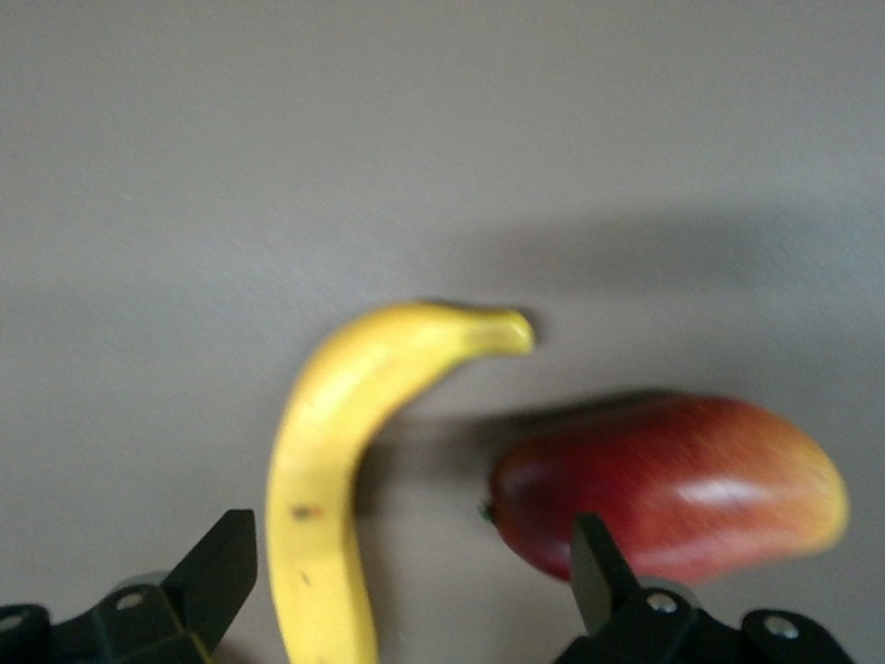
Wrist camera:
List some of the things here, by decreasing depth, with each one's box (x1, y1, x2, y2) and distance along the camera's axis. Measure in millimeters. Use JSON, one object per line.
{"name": "yellow banana", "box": [266, 303, 532, 664], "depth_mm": 200}
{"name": "red mango", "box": [488, 394, 848, 582], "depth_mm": 168}

